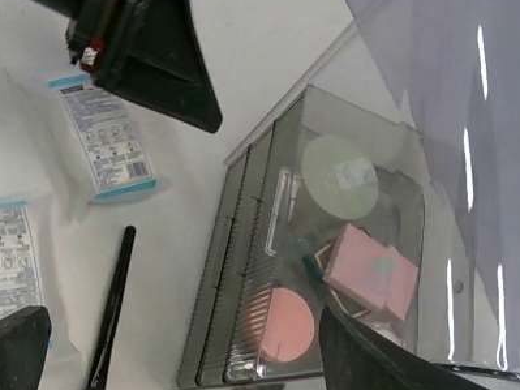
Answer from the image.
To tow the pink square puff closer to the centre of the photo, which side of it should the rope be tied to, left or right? left
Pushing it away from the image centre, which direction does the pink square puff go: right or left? right
